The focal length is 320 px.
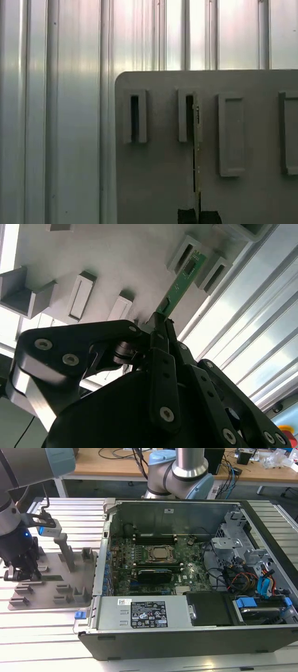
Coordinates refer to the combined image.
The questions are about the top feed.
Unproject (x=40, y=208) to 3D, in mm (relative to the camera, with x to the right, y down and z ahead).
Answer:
(-78, 70, 238)

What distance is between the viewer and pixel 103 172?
237 millimetres

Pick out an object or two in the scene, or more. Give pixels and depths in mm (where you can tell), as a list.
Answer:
- memory stick (197,145)
- tray (264,208): 222 mm

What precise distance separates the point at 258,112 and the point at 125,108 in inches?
3.72

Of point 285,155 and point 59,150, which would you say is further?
point 59,150

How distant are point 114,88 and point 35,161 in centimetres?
7.8

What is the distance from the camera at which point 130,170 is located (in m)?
0.227

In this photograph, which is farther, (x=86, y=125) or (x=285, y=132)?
(x=86, y=125)

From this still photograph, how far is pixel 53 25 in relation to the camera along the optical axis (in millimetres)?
242

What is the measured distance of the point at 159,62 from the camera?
9.30 inches

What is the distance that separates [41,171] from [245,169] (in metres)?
0.148

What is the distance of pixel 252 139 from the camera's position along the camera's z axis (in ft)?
0.726

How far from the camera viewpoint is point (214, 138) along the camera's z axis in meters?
0.222

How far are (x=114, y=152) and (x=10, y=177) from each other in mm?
77

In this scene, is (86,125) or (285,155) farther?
(86,125)

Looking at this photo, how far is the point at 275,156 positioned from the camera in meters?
0.221

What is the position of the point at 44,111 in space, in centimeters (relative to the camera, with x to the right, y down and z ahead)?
(-7.6, 0.0, 23.9)

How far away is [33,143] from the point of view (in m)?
0.239
